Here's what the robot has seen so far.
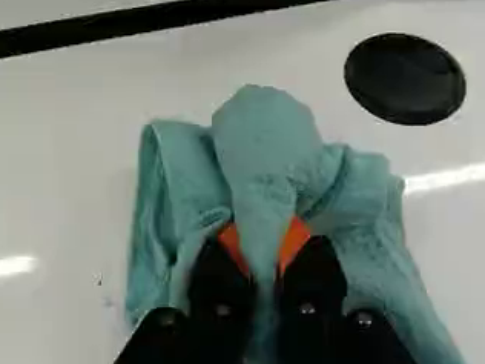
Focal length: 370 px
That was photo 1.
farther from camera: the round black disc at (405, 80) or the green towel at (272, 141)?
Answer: the round black disc
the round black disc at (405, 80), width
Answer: 0.091 metres
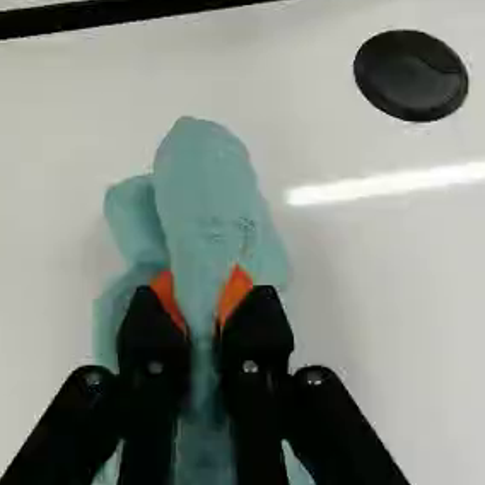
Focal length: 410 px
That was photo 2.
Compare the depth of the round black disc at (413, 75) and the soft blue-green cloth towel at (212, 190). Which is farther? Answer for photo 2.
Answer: the round black disc
